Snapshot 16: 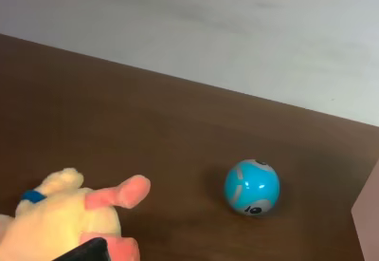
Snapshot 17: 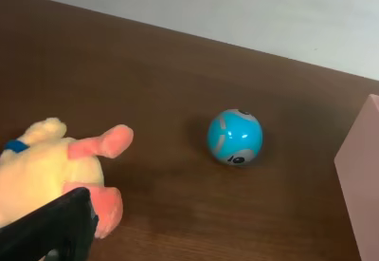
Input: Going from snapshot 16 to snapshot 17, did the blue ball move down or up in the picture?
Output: up
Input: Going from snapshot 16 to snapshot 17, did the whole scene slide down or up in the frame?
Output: up
